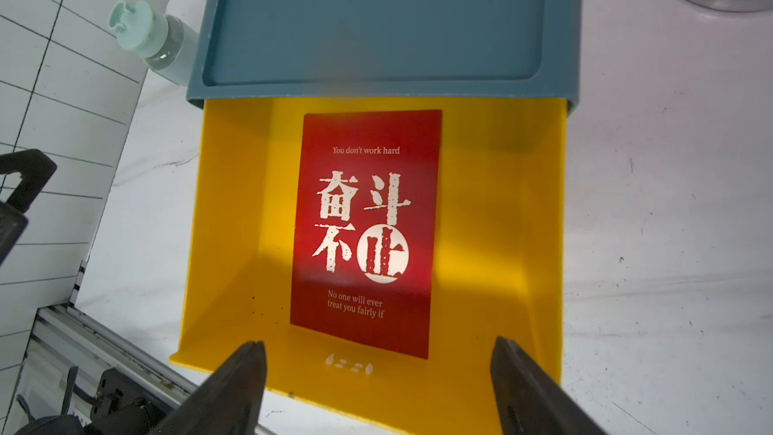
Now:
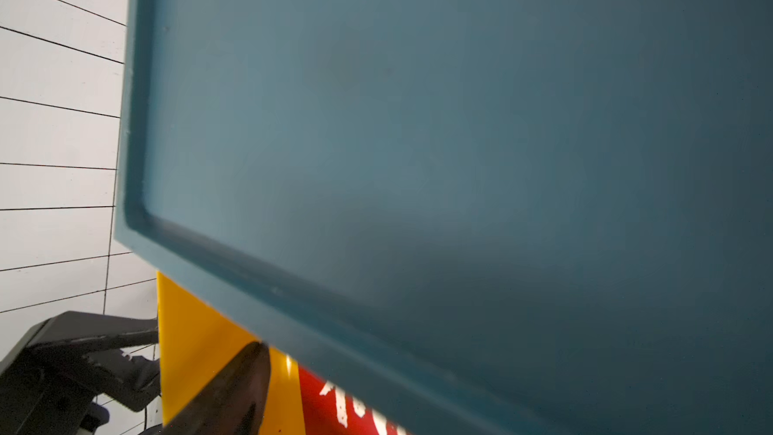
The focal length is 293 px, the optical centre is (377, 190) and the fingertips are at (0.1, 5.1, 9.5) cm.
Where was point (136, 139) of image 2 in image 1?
[214, 40]
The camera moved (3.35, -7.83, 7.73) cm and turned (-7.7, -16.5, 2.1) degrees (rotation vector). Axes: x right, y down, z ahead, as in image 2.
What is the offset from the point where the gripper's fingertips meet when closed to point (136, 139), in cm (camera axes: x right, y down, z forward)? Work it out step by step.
In image 1: (214, 40)
Lens distortion: small
With the camera's turn undone = (214, 40) rotated by (7.7, 16.5, -2.1) degrees = (298, 12)
Shift in x = 298 - 136 = 162 px
Pixels from centre = 298 - 377 = -79 px
Depth = (focal length × move right - pixels from centre × move ahead) / shift = (293 × 3.35 - (-79) × 7.73) / 162 = (981.55 - (-610.67)) / 162 = 1592.22 / 162 = 9.8 cm
Right of the camera = (x - centre x) × depth / focal length = (136 - 377) × 9.8 / 293 = -8.1 cm
Down from the camera = (y - centre y) × depth / focal length = (139 - 190) × 9.8 / 293 = -1.7 cm
From the fingertips = (right, down, depth) - fingertips = (-8.1, -1.7, 9.8) - (0.1, 5.1, 9.5) = (-8.2, -6.8, 0.3) cm
Would the fingertips close on that exact spot? no
